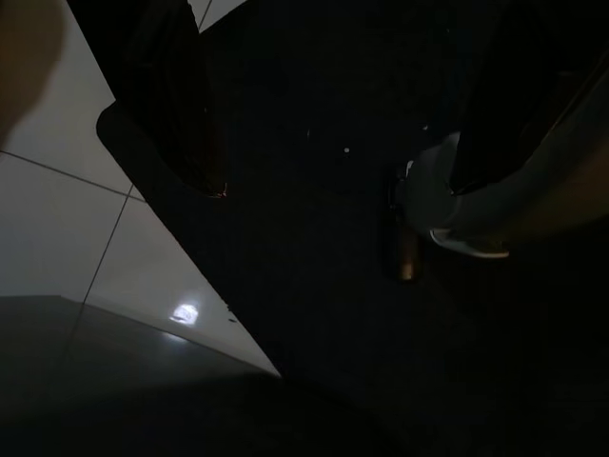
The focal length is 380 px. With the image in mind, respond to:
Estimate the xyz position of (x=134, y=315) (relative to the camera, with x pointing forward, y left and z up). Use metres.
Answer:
(0.627, 0.285, -0.135)

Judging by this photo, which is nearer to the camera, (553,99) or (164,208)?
(553,99)

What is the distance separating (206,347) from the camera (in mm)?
589

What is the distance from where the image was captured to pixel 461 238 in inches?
12.72

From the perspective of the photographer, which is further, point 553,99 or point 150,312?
point 150,312

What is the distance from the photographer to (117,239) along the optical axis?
65.3cm

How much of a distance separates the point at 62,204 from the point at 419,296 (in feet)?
2.101

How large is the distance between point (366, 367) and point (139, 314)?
1.265 ft

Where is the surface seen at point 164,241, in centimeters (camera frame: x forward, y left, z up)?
(64.7, 24.2, -1.1)

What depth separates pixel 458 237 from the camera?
327 millimetres

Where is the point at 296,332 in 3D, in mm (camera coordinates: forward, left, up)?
(621, 14, -161)

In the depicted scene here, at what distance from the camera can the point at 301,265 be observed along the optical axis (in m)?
0.632

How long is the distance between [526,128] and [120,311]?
0.675 metres

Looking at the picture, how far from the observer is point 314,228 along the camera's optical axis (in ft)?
2.093

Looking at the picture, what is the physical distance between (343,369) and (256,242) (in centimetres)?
25.5

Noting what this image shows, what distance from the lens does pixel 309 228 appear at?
63.9 cm

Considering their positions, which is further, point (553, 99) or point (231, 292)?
point (231, 292)

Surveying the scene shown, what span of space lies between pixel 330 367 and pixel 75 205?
1.726 feet

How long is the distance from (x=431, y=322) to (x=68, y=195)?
26.16 inches

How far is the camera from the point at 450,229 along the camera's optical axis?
0.330 metres

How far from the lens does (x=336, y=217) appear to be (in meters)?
0.639
